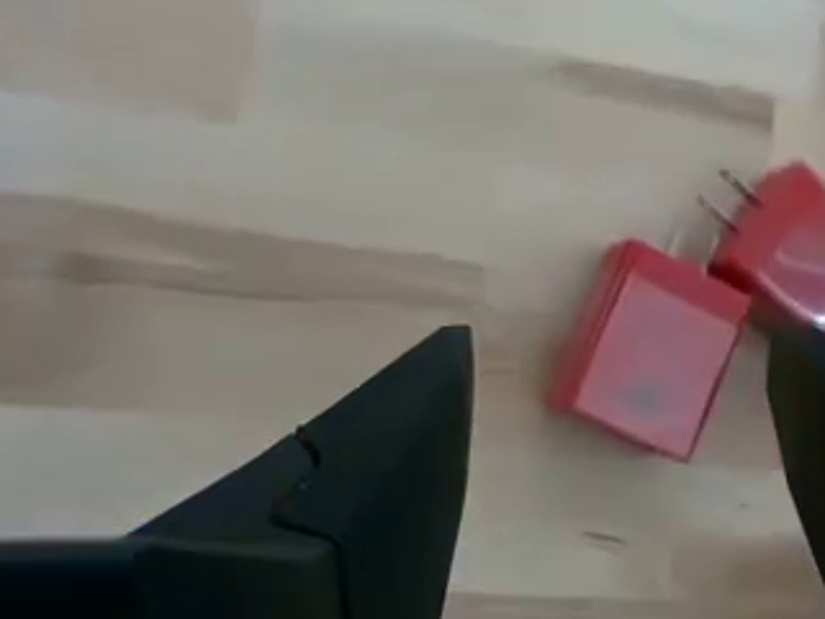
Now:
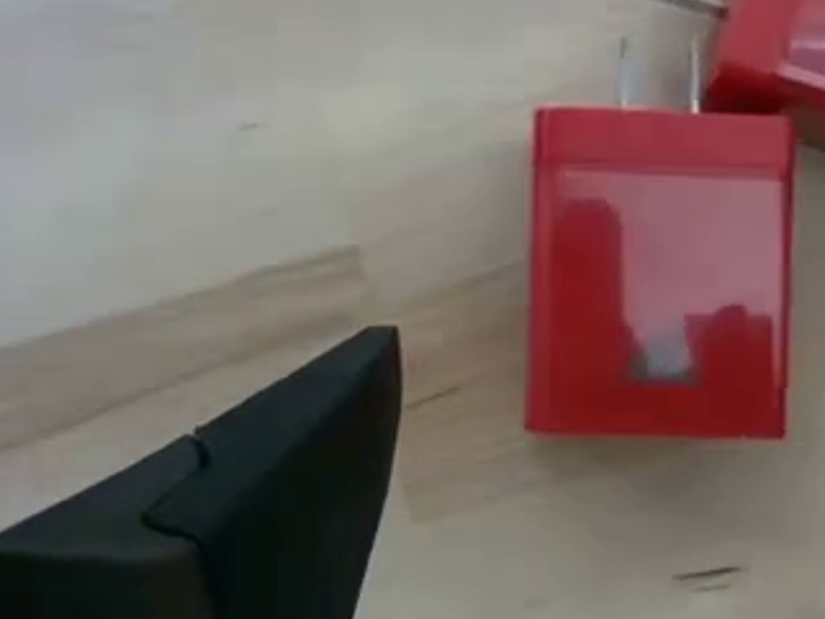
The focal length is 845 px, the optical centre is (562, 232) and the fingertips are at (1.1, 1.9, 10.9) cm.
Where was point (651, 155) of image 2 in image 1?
[677, 286]
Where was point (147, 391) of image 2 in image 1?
[328, 297]
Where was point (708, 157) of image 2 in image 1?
[705, 300]
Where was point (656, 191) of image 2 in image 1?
[674, 306]
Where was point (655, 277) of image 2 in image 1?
[654, 351]
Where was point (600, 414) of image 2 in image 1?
[596, 416]
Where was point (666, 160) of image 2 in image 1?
[684, 292]
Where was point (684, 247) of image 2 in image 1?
[676, 341]
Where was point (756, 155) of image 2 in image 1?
[730, 310]
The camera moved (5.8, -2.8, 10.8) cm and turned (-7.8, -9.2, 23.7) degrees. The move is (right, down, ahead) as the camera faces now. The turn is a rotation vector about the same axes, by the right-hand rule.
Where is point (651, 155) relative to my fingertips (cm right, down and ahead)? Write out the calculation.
Same point in image 1: (677, 286)
Lens distortion: small
Corrected for the turn = (677, 286) rotated by (7.8, 9.2, -23.7) degrees = (805, 92)
Shift in x = 805 - 651 = 154 px
Pixels from centre = 805 - 562 = 243 px
Depth = (focal length × move right - pixels from centre × move ahead) / shift = (845 × 5.8 - 243 × 10.8) / 154 = (4901 - 2624.4) / 154 = 2276.6 / 154 = 14.8 cm
Right of the camera = (x - centre x) × depth / focal length = (651 - 562) × 14.8 / 845 = 1.6 cm
Down from the camera = (y - centre y) × depth / focal length = (155 - 232) × 14.8 / 845 = -1.3 cm
Offset = (right, down, depth) - fingertips = (1.6, -1.3, 14.8) - (1.1, 1.9, 10.9) = (0.5, -3.2, 3.9) cm
Would the fingertips close on that exact spot? no
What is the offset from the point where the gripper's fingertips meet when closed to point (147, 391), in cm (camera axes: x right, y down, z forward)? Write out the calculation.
Same point in image 1: (328, 297)
Lens distortion: small
Corrected for the turn = (328, 297) rotated by (7.8, 9.2, -23.7) degrees = (487, 243)
Shift in x = 487 - 147 = 340 px
Pixels from centre = 487 - 562 = -75 px
Depth = (focal length × move right - pixels from centre × move ahead) / shift = (845 × 5.8 - (-75) × 10.8) / 340 = (4901 - (-810)) / 340 = 5711 / 340 = 16.8 cm
Right of the camera = (x - centre x) × depth / focal length = (147 - 562) × 16.8 / 845 = -8.3 cm
Down from the camera = (y - centre y) × depth / focal length = (391 - 232) × 16.8 / 845 = 3.2 cm
Offset = (right, down, depth) - fingertips = (-8.3, 3.2, 16.8) - (1.1, 1.9, 10.9) = (-9.4, 1.3, 5.9) cm
Would the fingertips close on that exact spot? no
